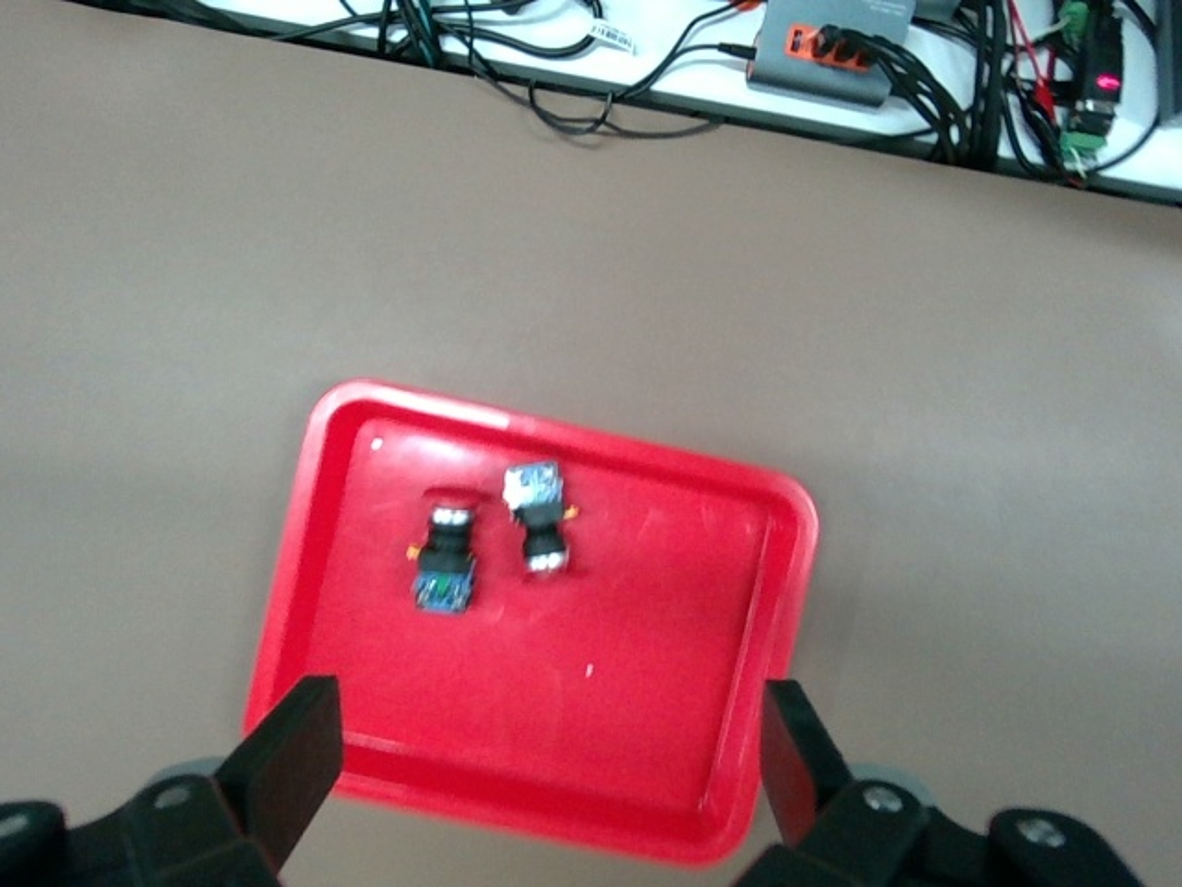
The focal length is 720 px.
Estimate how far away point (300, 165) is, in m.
0.469
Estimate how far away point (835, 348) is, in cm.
48.7
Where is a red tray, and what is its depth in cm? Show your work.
Location: (580, 710)
Opposite edges: (486, 823), (573, 428)
Span in the image = sqrt((573 - 486)**2 + (823 - 428)**2) = 404 px
True span ~ 26.0 cm
Distance from the camera = focal length * true span / span in the image = 720 * 26.0 / 404 = 46.3 cm
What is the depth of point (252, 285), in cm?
47.0
